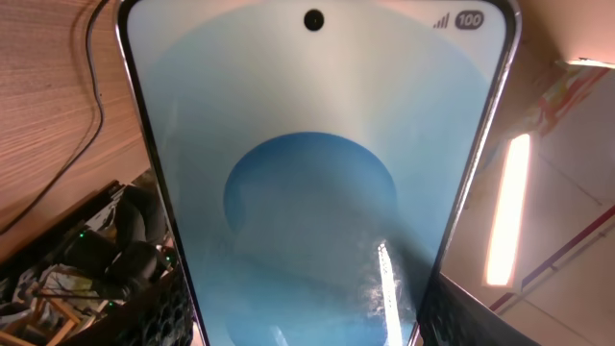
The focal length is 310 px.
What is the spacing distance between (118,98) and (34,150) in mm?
128

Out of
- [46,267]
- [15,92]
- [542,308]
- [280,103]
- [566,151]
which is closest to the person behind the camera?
[280,103]

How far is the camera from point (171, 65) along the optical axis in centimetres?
6.1

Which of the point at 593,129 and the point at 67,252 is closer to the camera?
the point at 67,252

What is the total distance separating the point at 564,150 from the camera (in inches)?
102.61

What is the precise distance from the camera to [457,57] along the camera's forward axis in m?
0.061

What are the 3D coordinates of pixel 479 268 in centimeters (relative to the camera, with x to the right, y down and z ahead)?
(123.5, 68.4, 223.5)

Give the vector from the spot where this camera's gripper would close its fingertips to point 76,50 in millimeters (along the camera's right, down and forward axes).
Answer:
(-213, -148, 189)

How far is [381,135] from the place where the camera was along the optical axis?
0.068 metres

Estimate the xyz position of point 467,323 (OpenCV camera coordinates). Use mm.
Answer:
(33, 31, 65)

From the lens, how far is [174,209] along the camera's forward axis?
76 mm

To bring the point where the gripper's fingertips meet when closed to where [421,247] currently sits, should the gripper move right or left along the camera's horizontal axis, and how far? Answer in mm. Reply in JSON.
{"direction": "right", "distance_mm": 31}

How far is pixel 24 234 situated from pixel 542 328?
3.106 metres

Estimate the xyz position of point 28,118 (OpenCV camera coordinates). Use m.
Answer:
(-0.254, -0.050, 0.280)

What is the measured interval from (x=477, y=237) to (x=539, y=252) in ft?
2.228

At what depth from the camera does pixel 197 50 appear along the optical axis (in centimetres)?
6.0

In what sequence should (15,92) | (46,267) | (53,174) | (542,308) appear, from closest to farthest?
(15,92) → (53,174) → (46,267) → (542,308)

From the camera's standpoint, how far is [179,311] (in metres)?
0.082

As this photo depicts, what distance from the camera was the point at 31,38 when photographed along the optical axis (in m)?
0.233

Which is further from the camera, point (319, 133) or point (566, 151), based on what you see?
point (566, 151)

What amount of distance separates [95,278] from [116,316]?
20.40 inches

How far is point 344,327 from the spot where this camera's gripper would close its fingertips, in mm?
19

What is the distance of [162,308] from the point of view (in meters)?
0.073

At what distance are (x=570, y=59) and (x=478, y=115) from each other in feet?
3.509

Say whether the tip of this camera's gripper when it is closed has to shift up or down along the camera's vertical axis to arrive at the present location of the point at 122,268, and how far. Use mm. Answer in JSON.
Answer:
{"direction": "down", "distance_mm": 113}

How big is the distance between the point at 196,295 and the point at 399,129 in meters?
0.072

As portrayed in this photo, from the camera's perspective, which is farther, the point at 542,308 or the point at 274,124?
the point at 542,308
